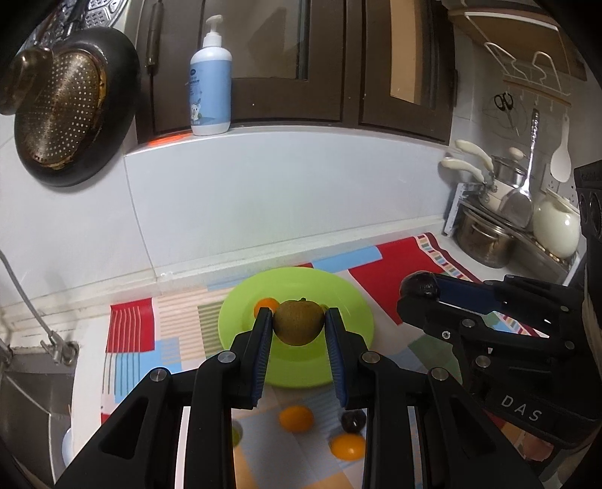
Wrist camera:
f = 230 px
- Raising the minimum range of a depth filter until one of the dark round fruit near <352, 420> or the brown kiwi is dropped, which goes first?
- The brown kiwi
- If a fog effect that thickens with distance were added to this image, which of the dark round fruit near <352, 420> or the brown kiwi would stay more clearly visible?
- The brown kiwi
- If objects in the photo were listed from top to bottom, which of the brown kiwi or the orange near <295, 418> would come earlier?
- The brown kiwi
